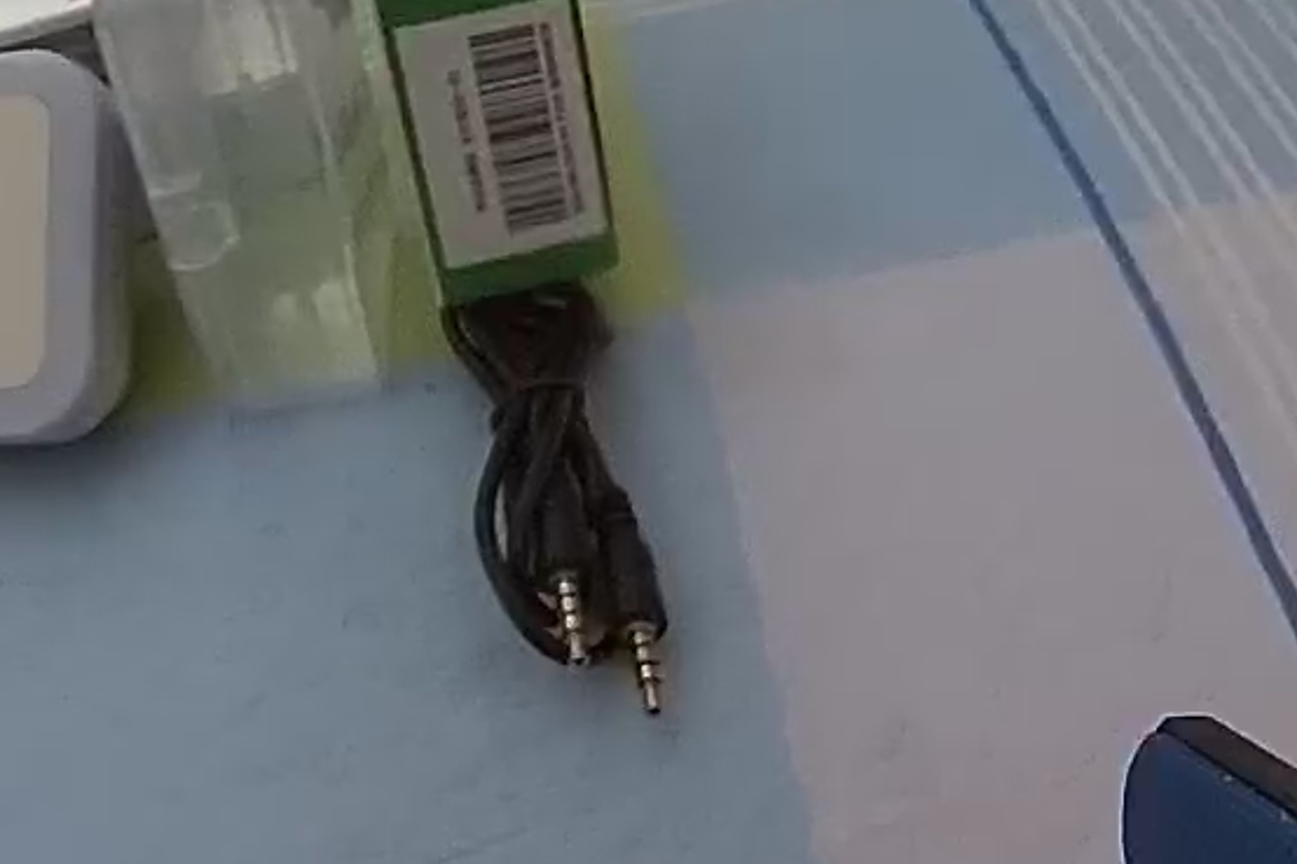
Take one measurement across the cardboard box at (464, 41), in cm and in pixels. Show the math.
Physical size ≈ 2.9 cm
Endpoints: (388, 57), (578, 19)
Apparent size = sqrt((578 - 388)^2 + (57 - 19)^2) = 194 px
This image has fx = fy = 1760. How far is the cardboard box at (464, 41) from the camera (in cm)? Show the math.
Distance from the camera = focal length * physical size / apparent size = 1760 * 2.9 / 194 = 26.3 cm
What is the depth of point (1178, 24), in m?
0.339
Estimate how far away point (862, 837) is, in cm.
21.6
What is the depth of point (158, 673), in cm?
25.4
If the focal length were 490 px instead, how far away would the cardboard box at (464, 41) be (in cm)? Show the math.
Distance from the camera = focal length * physical size / apparent size = 490 * 2.9 / 194 = 7.3 cm
